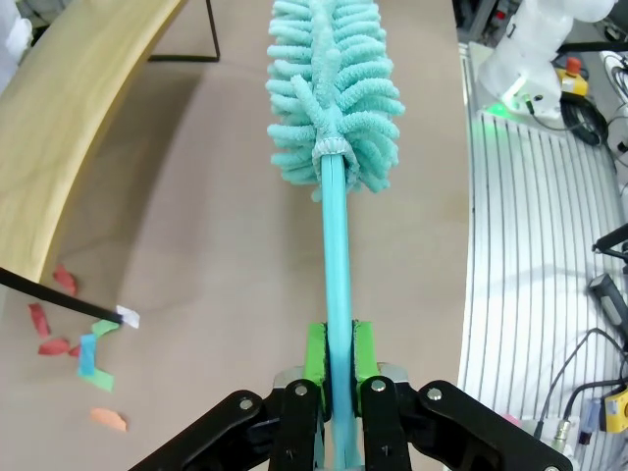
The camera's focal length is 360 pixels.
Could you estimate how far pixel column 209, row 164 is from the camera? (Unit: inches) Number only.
17.0
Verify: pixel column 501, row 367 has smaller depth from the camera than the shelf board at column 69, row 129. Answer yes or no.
No.
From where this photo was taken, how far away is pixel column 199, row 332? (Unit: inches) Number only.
14.4
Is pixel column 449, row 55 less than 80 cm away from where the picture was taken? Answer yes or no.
Yes.
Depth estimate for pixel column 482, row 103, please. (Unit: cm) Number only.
67.6
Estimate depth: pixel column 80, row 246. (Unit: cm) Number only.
38.8
